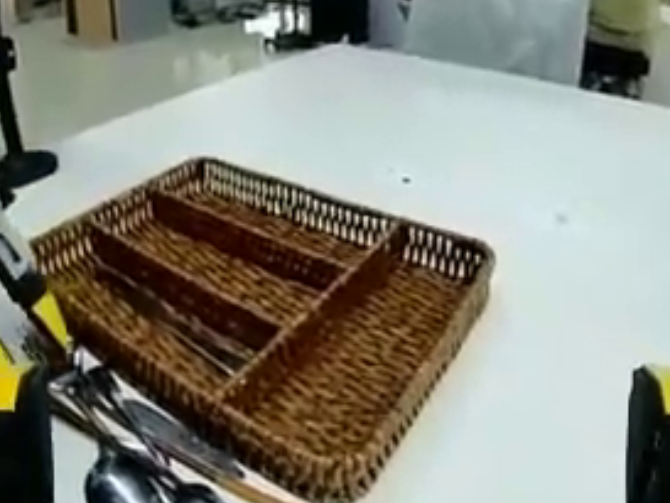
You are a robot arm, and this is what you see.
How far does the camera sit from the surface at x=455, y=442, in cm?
32.5 cm.

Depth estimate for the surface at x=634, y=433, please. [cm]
9.3 cm.

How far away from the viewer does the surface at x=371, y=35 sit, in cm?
456.3 cm.

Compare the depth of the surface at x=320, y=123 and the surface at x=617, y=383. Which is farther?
The surface at x=320, y=123.

